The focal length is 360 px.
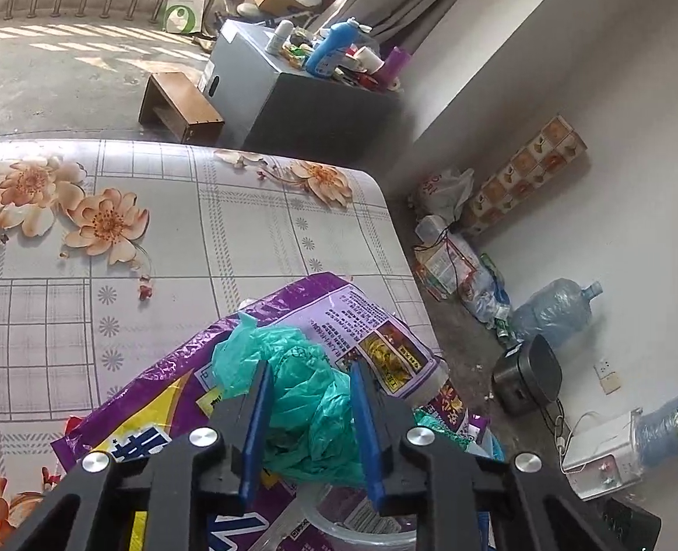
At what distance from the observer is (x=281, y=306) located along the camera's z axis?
172 millimetres

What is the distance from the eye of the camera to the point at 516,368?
113.5 centimetres

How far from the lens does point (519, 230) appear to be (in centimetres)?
159.1

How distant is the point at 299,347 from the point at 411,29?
58.14 inches

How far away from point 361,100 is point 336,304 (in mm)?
1050

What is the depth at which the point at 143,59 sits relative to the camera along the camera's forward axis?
1199 mm

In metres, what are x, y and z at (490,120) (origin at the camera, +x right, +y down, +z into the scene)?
(0.653, -0.657, 1.330)

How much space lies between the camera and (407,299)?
40.3 centimetres

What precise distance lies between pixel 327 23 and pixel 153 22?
3.867 ft

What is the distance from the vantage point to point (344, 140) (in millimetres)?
1233

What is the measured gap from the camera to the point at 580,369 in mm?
1406

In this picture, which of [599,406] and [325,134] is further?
[599,406]

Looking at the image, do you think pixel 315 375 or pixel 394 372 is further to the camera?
pixel 394 372

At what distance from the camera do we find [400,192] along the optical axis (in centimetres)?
152.6

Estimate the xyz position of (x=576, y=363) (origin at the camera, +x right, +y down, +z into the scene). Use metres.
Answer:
(1.161, 0.415, 1.421)

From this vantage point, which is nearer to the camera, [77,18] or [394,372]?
[394,372]

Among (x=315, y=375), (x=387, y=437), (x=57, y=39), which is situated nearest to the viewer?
(x=387, y=437)

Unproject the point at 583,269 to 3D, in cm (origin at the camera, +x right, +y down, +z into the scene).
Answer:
(113.4, -3.2, 137.5)

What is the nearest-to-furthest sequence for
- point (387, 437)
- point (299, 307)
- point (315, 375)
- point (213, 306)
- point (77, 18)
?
point (387, 437), point (315, 375), point (299, 307), point (213, 306), point (77, 18)

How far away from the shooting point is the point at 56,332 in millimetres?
178

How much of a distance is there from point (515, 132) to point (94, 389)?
179.0 centimetres

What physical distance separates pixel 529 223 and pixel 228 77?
1433 mm

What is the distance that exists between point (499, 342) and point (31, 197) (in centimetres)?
157.1
